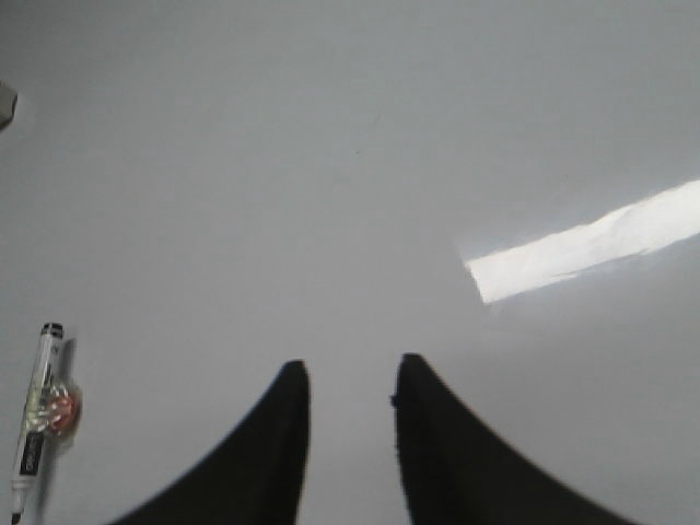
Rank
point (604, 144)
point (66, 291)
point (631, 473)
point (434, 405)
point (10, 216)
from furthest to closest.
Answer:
point (10, 216) > point (66, 291) > point (604, 144) > point (631, 473) > point (434, 405)

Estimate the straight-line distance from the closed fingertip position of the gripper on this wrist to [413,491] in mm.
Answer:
23

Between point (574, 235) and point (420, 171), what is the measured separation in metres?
0.103

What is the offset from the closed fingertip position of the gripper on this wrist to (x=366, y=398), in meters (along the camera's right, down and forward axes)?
(0.006, 0.050, 0.181)

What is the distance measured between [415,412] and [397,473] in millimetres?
200

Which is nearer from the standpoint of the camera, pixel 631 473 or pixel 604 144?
pixel 631 473

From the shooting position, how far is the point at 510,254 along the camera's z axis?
29.2cm

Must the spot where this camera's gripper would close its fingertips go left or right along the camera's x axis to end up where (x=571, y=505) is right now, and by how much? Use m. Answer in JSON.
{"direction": "right", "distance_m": 0.025}

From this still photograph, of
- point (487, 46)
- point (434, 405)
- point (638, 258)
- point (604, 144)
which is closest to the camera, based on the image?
point (434, 405)

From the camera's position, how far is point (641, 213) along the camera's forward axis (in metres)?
0.270

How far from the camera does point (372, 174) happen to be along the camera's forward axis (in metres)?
0.356

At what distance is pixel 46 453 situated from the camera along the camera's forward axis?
0.387 meters

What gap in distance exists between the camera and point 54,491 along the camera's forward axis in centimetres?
36.9

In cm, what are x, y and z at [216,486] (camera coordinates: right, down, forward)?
(-1.8, 3.0, 7.0)

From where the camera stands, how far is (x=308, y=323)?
1.093 feet

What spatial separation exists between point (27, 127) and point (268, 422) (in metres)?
0.616

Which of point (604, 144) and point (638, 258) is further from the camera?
point (604, 144)

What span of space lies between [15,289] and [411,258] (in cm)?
37.6

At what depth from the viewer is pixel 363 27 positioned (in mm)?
412

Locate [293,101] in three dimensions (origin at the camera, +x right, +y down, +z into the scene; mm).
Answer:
(-47, -116, 417)

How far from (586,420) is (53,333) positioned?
14.68 inches

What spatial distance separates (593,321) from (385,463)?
0.417 ft

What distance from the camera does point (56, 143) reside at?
1.775 ft

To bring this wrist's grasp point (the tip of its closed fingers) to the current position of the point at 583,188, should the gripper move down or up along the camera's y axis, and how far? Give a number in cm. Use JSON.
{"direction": "up", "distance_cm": 6.5}

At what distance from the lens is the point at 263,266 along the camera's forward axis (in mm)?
368

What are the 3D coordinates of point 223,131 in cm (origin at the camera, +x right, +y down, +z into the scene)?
(-10.7, -9.8, 44.0)

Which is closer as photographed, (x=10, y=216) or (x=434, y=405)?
(x=434, y=405)
